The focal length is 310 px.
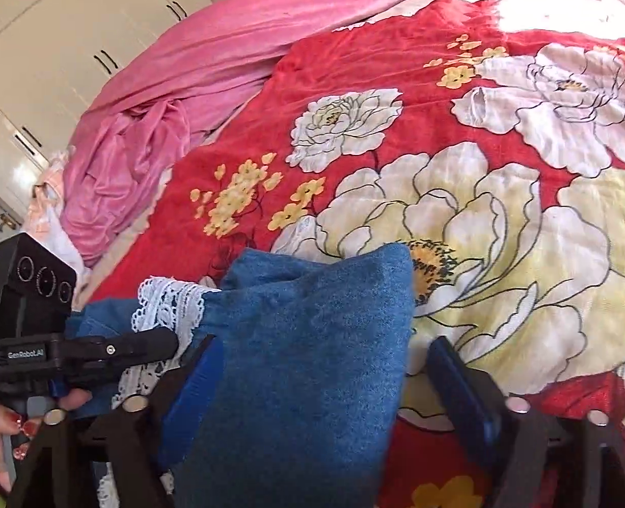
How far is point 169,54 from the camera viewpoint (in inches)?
20.36

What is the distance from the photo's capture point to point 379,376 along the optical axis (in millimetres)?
94

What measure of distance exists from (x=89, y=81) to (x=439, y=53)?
2.334m

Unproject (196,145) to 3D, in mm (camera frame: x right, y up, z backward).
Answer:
(-238, 221, -581)

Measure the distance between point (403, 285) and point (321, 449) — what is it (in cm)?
6.4

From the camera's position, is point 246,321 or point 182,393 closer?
point 182,393

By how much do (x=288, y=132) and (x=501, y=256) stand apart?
0.230 m

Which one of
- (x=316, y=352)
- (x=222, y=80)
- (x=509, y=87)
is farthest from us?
(x=222, y=80)

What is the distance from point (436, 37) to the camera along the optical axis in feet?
0.948

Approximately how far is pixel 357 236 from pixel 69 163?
759mm

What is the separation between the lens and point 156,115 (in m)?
0.533

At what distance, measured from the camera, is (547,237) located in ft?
0.357

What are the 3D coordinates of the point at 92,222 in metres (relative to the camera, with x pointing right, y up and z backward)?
(-0.468, 0.069, -0.542)

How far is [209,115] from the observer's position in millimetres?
584

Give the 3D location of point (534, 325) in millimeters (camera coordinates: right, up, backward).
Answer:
(82, -26, -93)

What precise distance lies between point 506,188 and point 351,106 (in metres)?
0.160

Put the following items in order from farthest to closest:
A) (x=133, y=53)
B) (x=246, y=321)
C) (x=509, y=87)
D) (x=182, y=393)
(x=133, y=53) → (x=509, y=87) → (x=246, y=321) → (x=182, y=393)

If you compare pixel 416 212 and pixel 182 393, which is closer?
pixel 182 393

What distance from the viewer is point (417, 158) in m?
0.177

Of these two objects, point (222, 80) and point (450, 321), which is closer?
point (450, 321)

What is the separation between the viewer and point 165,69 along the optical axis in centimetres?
52.9

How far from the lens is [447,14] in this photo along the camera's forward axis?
1.043 feet

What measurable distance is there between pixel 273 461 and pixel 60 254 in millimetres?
673
